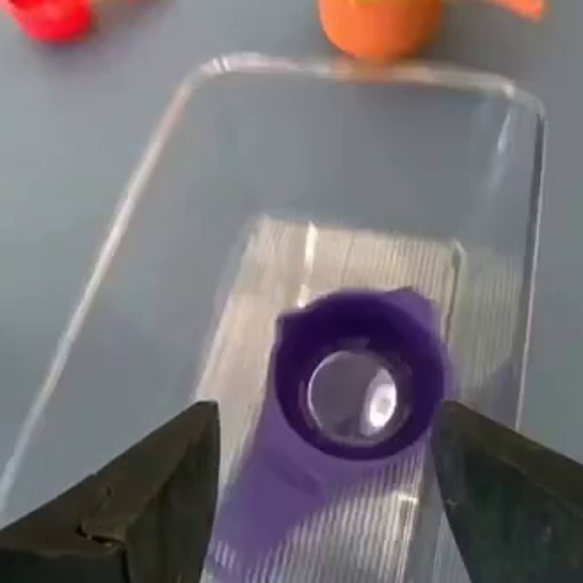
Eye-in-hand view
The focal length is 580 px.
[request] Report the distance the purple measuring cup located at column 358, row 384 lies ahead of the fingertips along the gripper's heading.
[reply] 15.3 centimeters
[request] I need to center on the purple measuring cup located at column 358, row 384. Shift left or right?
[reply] Right
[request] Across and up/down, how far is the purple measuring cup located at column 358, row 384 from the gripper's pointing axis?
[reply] 2.9 centimeters right and 6.5 centimeters down
